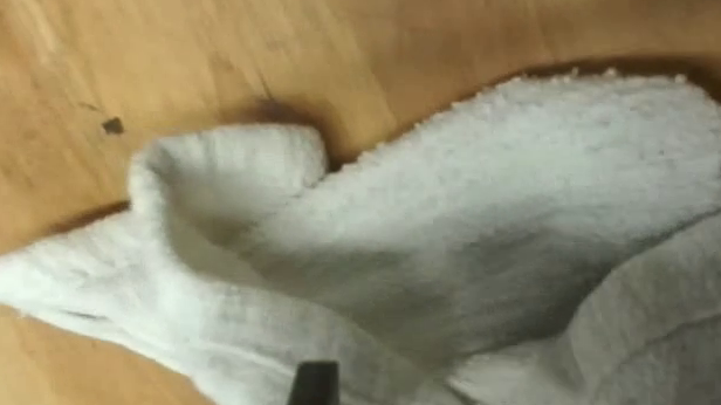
- How far does the point at (19, 337) lie from the point of view of this shot (inches)?
- ~11.2 inches.
- how far apart the point at (299, 156) and the point at (101, 371)
Answer in inches.
- ~4.6 inches.
- What's the range from the camera to the point at (299, 156) (inches)?
- ~8.2 inches.
- Which is closer to the camera if you compare the point at (340, 281) and the point at (101, 371)?
- The point at (340, 281).
- Which one's nearer, the point at (67, 42) or the point at (531, 281)?
- The point at (531, 281).
- At what distance from the camera does the point at (450, 212) appear (inches)?
- ~7.7 inches.
